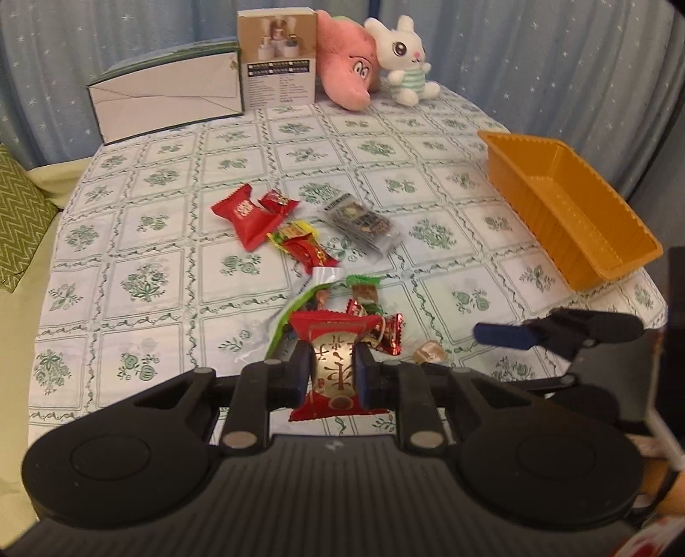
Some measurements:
Tell me if the white rabbit plush at [407, 60] is farther away than the red snack packet at [332, 328].
=> yes
Need depth of the dark packet at [364, 223] from the camera. Measure in m.
=> 0.309
What is the direct line distance between the brown carton at [278, 60] and the white-and-green box at [167, 99], in m?
=> 0.200
